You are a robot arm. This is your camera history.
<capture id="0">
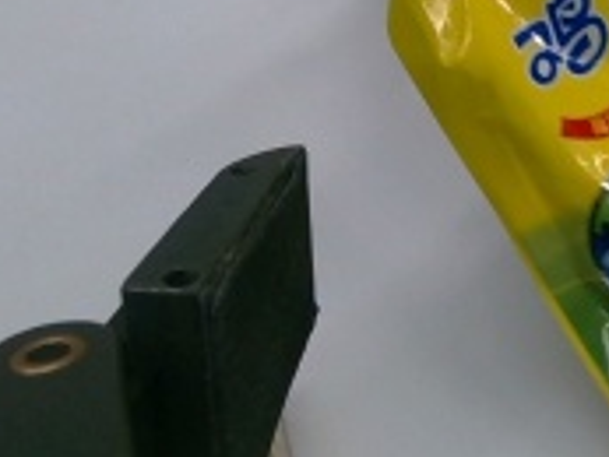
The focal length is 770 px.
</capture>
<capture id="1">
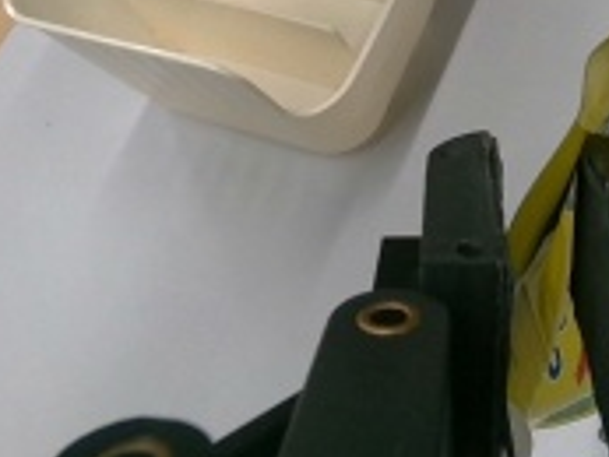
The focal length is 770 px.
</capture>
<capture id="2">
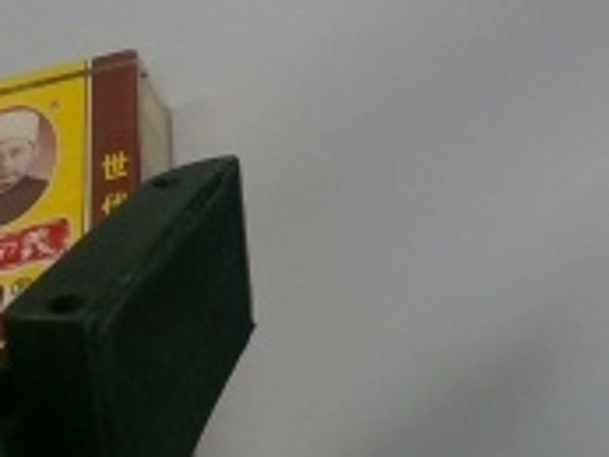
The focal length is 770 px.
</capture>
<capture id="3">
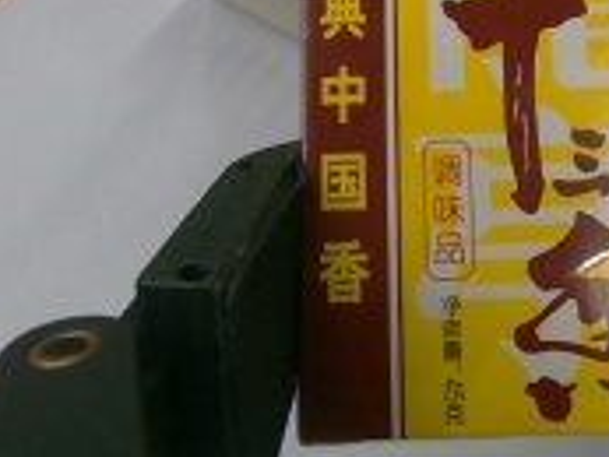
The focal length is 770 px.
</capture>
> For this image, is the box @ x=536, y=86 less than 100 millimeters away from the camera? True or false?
true
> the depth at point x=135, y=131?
322 millimeters
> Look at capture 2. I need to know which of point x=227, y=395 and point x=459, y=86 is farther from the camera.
point x=459, y=86
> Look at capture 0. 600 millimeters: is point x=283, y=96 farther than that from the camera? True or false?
false
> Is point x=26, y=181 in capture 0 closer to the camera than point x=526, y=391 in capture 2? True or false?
false
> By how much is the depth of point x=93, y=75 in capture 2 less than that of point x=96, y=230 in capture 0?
105 millimeters
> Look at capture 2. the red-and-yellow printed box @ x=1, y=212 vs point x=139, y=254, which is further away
the red-and-yellow printed box @ x=1, y=212
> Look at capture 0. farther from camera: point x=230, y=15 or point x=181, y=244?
point x=230, y=15
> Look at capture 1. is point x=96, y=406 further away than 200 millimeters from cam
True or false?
true
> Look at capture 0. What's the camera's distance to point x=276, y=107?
304 millimeters
